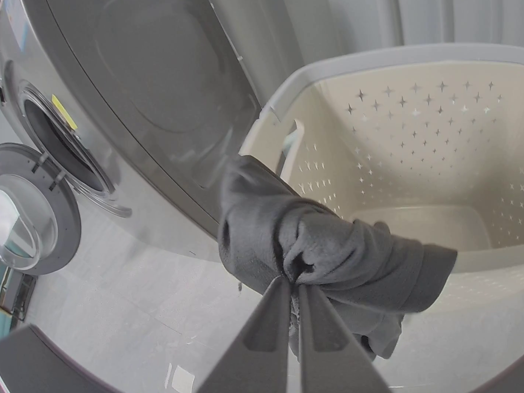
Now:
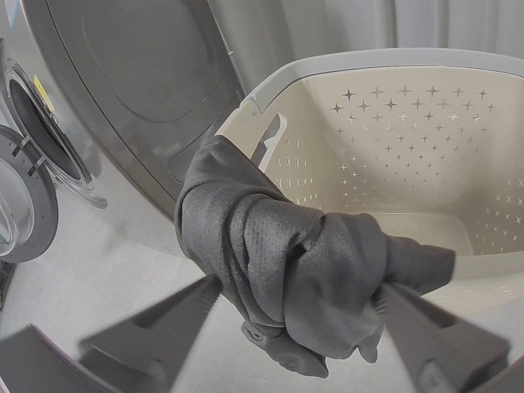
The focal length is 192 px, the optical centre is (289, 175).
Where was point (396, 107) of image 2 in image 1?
[408, 104]
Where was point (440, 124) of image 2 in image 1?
[451, 118]
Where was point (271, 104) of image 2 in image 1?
[288, 111]
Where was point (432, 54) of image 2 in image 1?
[439, 50]
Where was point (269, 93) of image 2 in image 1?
[285, 100]
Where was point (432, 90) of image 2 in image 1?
[441, 86]
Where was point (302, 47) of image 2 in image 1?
[309, 47]
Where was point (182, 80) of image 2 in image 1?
[196, 90]
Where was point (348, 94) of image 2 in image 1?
[360, 95]
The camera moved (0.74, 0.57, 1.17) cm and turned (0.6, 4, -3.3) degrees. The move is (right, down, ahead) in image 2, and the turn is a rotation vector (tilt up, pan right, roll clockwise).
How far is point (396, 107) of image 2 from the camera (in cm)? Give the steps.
Match in image 1: (408, 104)
Lens distortion: too large to triangulate
Depth by eye ≈ 24.3 cm
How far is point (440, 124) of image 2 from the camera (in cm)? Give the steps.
Match in image 1: (451, 118)
Lens distortion: too large to triangulate
Depth by eye ≈ 23.8 cm
